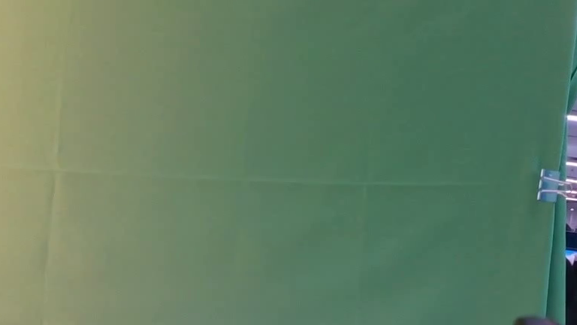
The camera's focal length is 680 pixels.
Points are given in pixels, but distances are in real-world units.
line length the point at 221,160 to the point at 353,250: 0.16 m
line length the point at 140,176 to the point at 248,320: 0.18 m
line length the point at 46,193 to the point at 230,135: 0.19 m
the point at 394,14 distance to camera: 0.65 m
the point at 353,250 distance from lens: 0.66 m
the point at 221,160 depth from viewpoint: 0.68 m
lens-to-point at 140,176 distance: 0.69 m
